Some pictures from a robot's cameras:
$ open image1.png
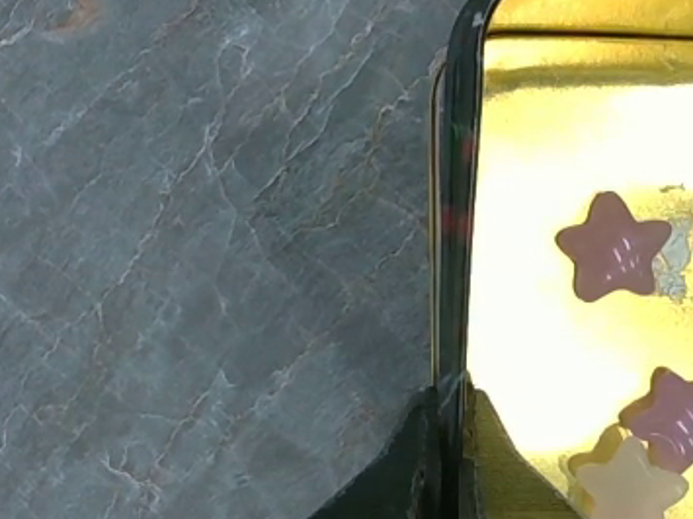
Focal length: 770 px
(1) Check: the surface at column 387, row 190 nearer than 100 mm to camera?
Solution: No.
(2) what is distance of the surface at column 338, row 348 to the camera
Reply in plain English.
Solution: The picture puts the surface at column 338, row 348 at a depth of 219 mm.
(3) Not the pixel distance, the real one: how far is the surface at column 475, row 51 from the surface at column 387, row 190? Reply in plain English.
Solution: The segment joining the surface at column 475, row 51 and the surface at column 387, row 190 has a length of 78 mm.
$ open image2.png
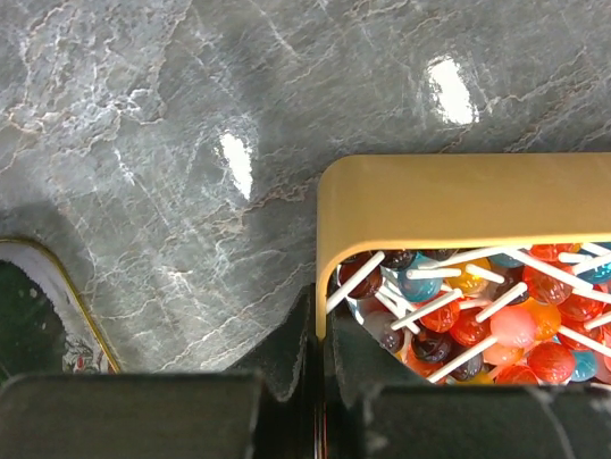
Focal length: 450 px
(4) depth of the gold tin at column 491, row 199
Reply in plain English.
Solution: From the viewpoint of this photo, the gold tin at column 491, row 199 is 112 mm away.
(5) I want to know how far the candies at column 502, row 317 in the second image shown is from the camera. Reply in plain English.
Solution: Along the camera's viewing axis, the candies at column 502, row 317 in the second image shown is 141 mm out.
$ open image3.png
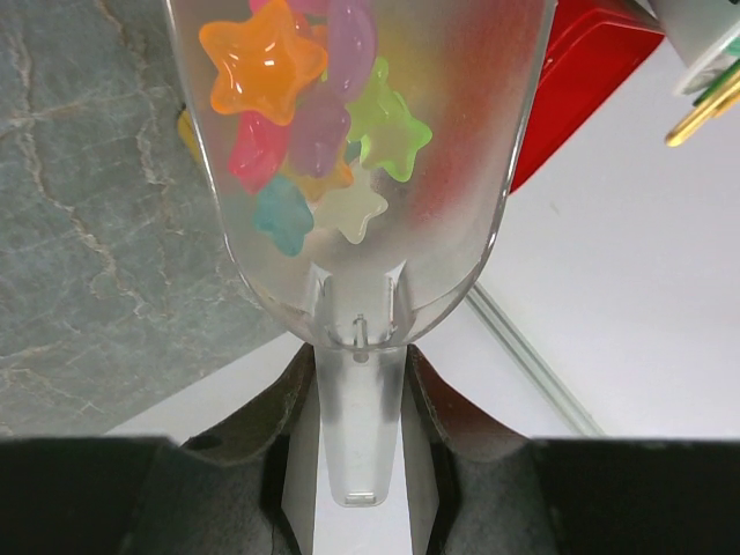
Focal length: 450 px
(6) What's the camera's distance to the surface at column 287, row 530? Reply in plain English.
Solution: The picture puts the surface at column 287, row 530 at a depth of 70 mm.
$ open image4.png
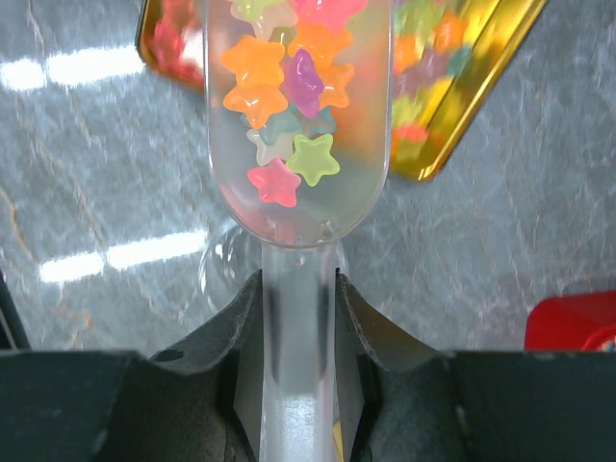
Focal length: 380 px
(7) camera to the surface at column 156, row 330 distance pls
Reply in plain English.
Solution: Looking through the camera, the surface at column 156, row 330 is about 263 mm away.
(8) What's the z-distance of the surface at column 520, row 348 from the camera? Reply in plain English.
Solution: In camera coordinates, the surface at column 520, row 348 has a depth of 316 mm.
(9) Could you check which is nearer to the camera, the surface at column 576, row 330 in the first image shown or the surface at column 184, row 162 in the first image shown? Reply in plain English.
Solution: Comparing the surface at column 576, row 330 in the first image shown with the surface at column 184, row 162 in the first image shown, the nearer to the camera is the surface at column 576, row 330 in the first image shown.
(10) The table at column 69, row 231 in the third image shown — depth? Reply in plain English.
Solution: The table at column 69, row 231 in the third image shown is at a depth of 200 mm.
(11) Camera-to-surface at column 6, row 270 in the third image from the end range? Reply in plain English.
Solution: The surface at column 6, row 270 in the third image from the end lies at roughly 137 mm from the camera.
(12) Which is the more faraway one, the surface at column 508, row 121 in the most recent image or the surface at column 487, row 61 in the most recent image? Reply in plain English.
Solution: Of the surface at column 508, row 121 in the most recent image and the surface at column 487, row 61 in the most recent image, the camera is farther from the surface at column 508, row 121 in the most recent image.
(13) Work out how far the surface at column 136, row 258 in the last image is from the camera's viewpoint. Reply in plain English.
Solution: The surface at column 136, row 258 in the last image sits 249 mm from the camera.
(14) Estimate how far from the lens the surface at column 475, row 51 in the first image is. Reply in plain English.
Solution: The z-distance from the camera to the surface at column 475, row 51 in the first image is 138 mm.
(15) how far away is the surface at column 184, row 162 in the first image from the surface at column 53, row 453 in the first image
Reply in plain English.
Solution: Measured in 3D, the distance from the surface at column 53, row 453 in the first image to the surface at column 184, row 162 in the first image is 100 mm.
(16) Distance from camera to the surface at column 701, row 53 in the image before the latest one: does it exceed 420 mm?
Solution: No.
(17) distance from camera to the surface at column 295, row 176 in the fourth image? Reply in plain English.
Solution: The surface at column 295, row 176 in the fourth image sits 128 mm from the camera.
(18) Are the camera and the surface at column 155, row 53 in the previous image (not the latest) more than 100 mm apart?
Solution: Yes.
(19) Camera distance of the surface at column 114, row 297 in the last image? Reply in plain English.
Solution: By my estimate, the surface at column 114, row 297 in the last image is 253 mm from the camera.
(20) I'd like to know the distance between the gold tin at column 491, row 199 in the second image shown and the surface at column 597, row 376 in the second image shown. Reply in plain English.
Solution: As the crow flies, the gold tin at column 491, row 199 in the second image shown to the surface at column 597, row 376 in the second image shown is 94 mm.
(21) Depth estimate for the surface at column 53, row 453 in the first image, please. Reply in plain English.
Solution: The surface at column 53, row 453 in the first image lies at roughly 250 mm from the camera.
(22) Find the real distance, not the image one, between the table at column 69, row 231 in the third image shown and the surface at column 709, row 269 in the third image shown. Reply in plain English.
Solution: The direct distance between the table at column 69, row 231 in the third image shown and the surface at column 709, row 269 in the third image shown works out to 638 mm.
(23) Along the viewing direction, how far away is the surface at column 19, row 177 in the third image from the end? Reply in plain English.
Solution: The camera sees the surface at column 19, row 177 in the third image from the end at a depth of 144 mm.
